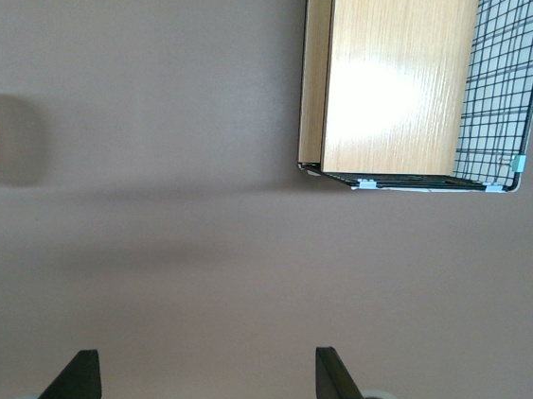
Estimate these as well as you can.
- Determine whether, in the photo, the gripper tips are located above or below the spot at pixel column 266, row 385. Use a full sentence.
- The gripper tips appear above the spot at pixel column 266, row 385 in the photo.
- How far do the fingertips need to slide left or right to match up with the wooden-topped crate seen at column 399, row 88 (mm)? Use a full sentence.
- In the left-right direction, the wooden-topped crate seen at column 399, row 88 is displaced from the claw by 193 millimetres to the right.
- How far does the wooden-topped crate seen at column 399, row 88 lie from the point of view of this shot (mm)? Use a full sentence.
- The range from the camera to the wooden-topped crate seen at column 399, row 88 is 404 millimetres.
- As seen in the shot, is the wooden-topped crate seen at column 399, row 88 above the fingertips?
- Yes.
